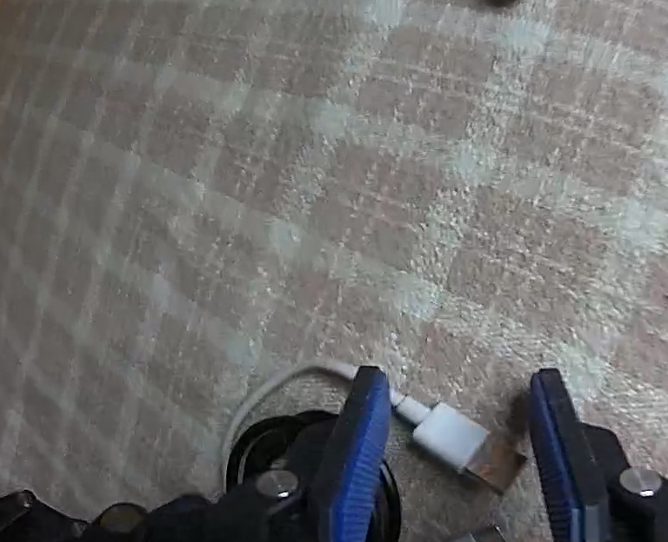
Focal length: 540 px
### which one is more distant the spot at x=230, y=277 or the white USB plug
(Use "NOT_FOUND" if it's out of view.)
the spot at x=230, y=277

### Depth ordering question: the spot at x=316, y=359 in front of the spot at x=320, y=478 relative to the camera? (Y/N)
N

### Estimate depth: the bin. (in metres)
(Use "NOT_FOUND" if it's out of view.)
NOT_FOUND

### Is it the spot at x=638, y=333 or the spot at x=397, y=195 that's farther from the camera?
the spot at x=397, y=195

